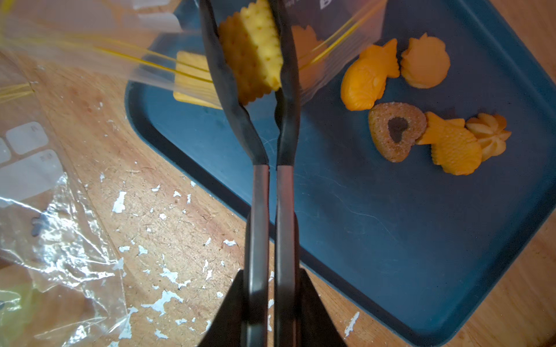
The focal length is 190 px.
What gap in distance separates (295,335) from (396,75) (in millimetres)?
193

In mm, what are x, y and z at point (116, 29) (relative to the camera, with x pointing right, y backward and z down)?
(-124, -156, -104)

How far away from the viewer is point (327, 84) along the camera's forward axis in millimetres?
171

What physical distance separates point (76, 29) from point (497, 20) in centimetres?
36.4

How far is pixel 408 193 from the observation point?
0.192m

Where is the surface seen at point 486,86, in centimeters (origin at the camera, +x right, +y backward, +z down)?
(20.7, -18.7, -7.4)

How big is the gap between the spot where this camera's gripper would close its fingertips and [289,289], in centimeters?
2.5

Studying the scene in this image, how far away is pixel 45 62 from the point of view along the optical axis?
6.05 inches

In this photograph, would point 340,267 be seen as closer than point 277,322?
No

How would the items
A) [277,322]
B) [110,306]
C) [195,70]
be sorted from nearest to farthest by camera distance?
[277,322] < [195,70] < [110,306]

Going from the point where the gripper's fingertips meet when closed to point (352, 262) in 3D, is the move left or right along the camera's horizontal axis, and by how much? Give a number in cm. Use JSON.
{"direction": "right", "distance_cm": 8.0}

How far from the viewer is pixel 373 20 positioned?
0.554 feet

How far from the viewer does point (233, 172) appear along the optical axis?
0.174 meters

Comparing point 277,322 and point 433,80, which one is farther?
point 433,80

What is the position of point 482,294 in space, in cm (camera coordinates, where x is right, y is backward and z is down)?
(22.3, -20.7, 12.4)

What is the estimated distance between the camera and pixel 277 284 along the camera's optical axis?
7.4cm

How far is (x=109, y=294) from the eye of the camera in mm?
178

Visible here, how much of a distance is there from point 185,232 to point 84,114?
0.124 m

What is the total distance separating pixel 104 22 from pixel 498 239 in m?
0.421

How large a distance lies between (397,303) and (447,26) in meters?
0.257

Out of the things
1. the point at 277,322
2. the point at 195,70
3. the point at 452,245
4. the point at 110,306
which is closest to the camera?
the point at 277,322

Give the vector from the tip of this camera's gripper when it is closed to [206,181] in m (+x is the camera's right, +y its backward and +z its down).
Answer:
(-0.056, -0.072, -0.041)

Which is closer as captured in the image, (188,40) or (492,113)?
(188,40)

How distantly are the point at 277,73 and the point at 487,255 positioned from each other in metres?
0.291

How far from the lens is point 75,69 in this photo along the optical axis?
6.15 inches

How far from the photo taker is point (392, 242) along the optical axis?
0.197 m

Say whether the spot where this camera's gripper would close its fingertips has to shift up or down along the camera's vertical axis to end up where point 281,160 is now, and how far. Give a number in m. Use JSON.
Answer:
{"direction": "up", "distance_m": 0.054}
